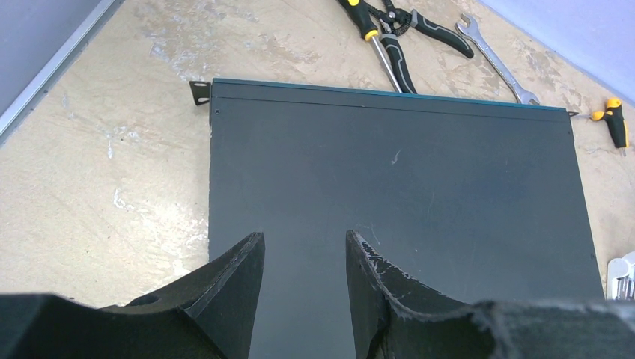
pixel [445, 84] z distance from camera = 16.8 in.
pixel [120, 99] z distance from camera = 12.6 in.
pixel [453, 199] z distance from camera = 13.6 in.
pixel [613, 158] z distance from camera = 19.0 in.
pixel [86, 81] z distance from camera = 12.4 in.
